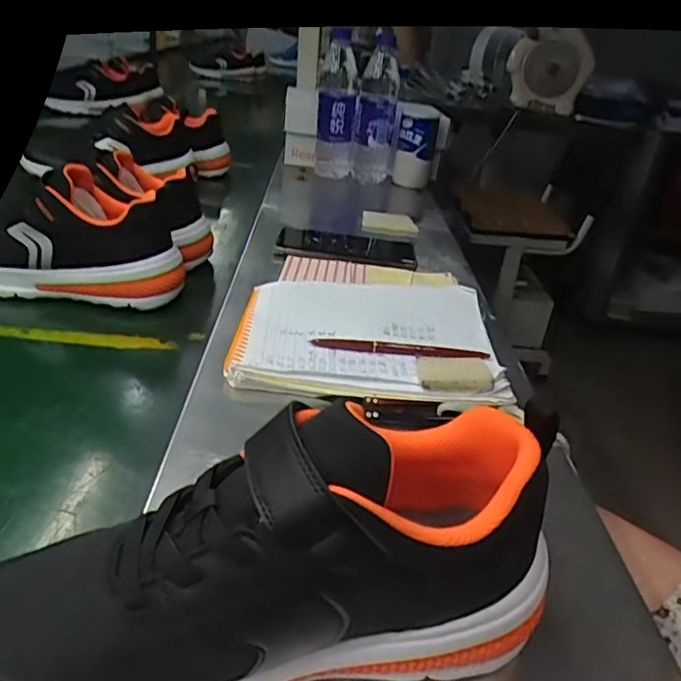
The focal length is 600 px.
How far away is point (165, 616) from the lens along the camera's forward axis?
193 millimetres

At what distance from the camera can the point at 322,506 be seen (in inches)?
7.45

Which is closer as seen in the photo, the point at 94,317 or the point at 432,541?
the point at 432,541

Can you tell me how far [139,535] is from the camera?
0.735ft

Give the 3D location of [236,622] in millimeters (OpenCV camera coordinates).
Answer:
(-34, 93, 196)

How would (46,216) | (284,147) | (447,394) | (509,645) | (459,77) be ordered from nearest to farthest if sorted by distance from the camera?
(509,645), (447,394), (46,216), (284,147), (459,77)

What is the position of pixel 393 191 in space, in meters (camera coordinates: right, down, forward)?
(0.089, -0.249, 0.998)

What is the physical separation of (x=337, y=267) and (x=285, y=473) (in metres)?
0.467

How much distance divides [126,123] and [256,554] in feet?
2.634

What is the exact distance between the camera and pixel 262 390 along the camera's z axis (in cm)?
42.4

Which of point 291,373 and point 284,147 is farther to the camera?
point 284,147

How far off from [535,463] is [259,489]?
0.345 ft

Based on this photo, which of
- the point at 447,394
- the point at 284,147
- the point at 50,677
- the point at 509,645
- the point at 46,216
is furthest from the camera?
the point at 284,147

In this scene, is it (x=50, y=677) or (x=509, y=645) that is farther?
(x=509, y=645)

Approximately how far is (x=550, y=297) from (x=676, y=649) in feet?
6.202

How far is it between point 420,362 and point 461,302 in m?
0.097

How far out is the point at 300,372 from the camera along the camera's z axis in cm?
43.1

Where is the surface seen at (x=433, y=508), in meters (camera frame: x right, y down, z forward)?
(0.045, 0.082, 0.291)

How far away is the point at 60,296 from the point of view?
56.9cm

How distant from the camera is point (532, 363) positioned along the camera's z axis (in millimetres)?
2032

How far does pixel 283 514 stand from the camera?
19.1 centimetres

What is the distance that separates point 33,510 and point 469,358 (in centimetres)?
32.0

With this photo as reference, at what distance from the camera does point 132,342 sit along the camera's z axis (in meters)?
0.520
